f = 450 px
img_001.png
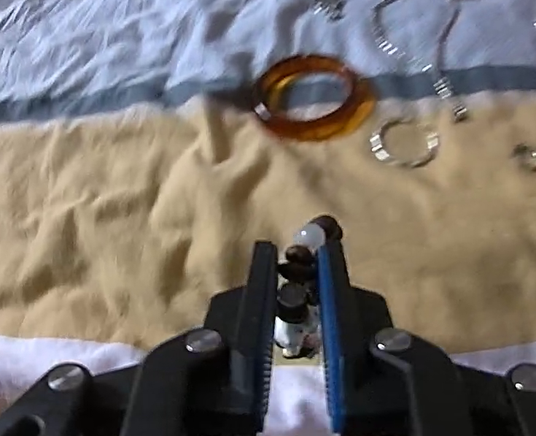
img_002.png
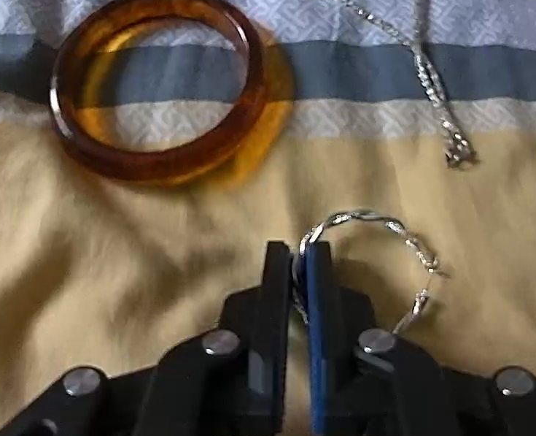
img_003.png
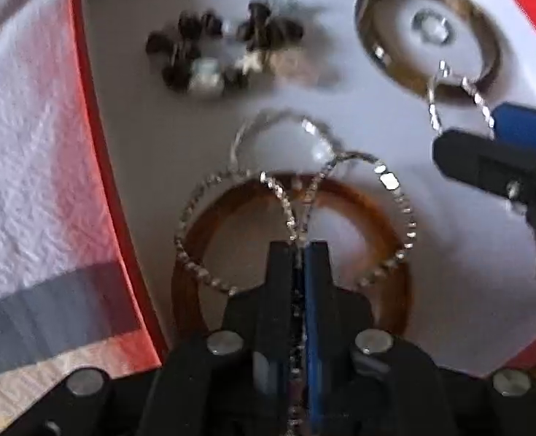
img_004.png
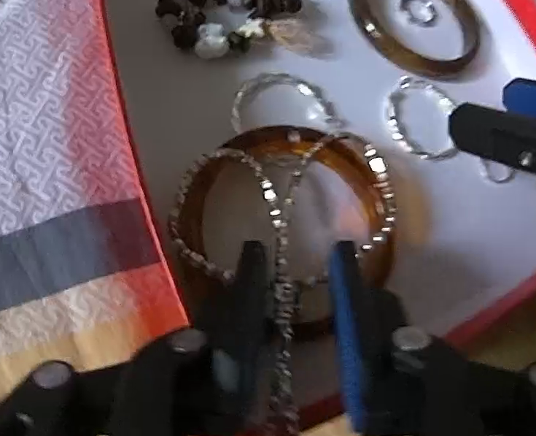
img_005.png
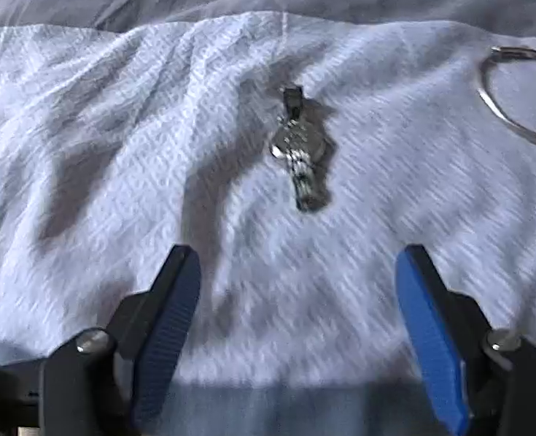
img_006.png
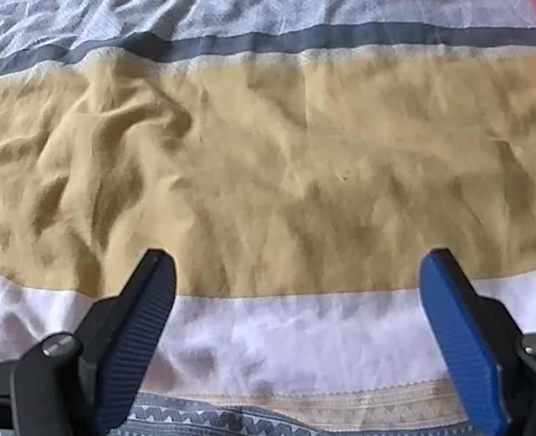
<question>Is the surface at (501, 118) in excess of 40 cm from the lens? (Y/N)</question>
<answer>N.</answer>
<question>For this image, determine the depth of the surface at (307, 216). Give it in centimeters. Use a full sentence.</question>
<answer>By my estimate, the surface at (307, 216) is 22 cm from the camera.</answer>
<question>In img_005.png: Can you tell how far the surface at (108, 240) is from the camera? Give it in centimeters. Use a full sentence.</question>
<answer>The camera sees the surface at (108, 240) at a depth of 17 cm.</answer>
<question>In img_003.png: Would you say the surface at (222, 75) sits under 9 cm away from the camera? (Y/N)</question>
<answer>N.</answer>
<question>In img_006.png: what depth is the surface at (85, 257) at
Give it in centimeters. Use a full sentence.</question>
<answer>Relative to the camera, the surface at (85, 257) sits at a depth of 23 cm.</answer>
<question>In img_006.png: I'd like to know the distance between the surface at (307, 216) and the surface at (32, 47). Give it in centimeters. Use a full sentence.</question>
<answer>Taking depth into account, the surface at (307, 216) and the surface at (32, 47) are 28 cm apart.</answer>
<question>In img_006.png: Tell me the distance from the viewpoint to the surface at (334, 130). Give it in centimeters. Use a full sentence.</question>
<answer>Measured from the camera, the surface at (334, 130) is 25 cm away.</answer>
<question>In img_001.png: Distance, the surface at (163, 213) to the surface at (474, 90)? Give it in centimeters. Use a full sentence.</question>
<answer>Measured in 3D, the distance from the surface at (163, 213) to the surface at (474, 90) is 22 cm.</answer>
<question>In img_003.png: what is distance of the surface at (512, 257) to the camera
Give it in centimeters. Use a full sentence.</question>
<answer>The camera sees the surface at (512, 257) at a depth of 16 cm.</answer>
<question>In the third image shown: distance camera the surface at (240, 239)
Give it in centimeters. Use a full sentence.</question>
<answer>From the lens, the surface at (240, 239) is about 15 cm away.</answer>
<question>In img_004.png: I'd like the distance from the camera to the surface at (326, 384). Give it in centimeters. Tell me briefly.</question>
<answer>The surface at (326, 384) sits 14 cm from the camera.</answer>
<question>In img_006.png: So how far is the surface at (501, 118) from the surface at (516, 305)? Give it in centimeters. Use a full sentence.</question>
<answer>The Euclidean distance from the surface at (501, 118) to the surface at (516, 305) measures 12 cm.</answer>
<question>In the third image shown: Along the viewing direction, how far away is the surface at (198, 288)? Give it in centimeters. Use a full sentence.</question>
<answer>The surface at (198, 288) appears at a camera distance of 14 cm.</answer>
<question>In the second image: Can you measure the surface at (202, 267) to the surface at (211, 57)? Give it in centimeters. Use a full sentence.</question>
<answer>distance from the surface at (202, 267) to the surface at (211, 57) is roughly 7 cm</answer>
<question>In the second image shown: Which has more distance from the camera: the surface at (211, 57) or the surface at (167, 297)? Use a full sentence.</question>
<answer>Between the surface at (167, 297) and the surface at (211, 57), the object deeper in the scene is the surface at (211, 57).</answer>
